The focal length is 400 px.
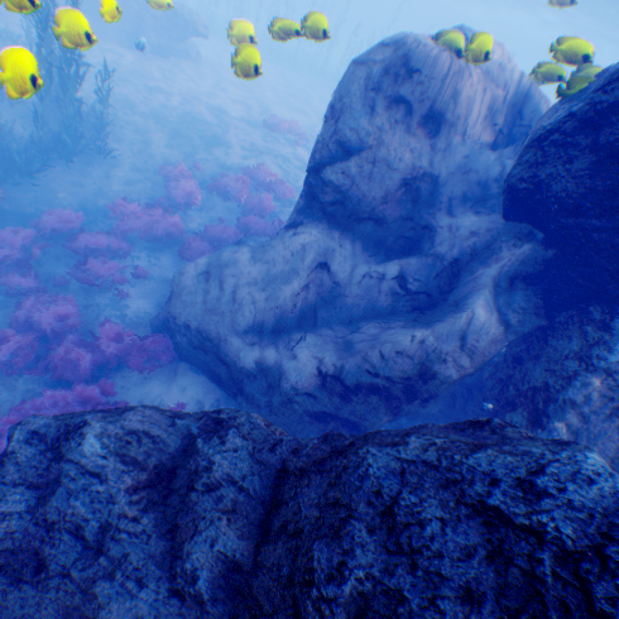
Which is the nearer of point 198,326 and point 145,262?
point 198,326

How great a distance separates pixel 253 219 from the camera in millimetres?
14251

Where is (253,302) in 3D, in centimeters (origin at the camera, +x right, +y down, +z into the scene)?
(-119, -14, 838)

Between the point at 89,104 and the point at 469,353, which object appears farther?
the point at 89,104

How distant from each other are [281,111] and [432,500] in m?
28.0

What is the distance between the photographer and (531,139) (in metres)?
6.39

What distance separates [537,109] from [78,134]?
15.7 meters

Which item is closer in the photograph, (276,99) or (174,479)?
(174,479)

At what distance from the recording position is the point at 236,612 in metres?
2.97

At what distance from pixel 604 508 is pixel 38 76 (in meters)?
6.54

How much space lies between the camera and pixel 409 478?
2.86m

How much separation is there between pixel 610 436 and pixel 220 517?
15.0 feet

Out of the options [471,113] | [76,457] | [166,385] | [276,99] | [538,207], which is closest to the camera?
[76,457]

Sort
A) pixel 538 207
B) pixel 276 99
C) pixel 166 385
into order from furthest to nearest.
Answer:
1. pixel 276 99
2. pixel 166 385
3. pixel 538 207

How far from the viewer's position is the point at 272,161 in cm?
1912

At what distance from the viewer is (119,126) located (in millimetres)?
16973

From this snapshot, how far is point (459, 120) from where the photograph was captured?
8415 millimetres

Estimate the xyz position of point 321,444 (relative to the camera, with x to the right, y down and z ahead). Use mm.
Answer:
(105, 1275, 3806)

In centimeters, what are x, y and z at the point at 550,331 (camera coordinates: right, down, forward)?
(382, 36, 667)

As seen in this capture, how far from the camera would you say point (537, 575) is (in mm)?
2243

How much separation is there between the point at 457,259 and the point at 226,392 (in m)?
5.61

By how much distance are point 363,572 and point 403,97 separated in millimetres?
8058

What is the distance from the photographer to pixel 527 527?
239cm
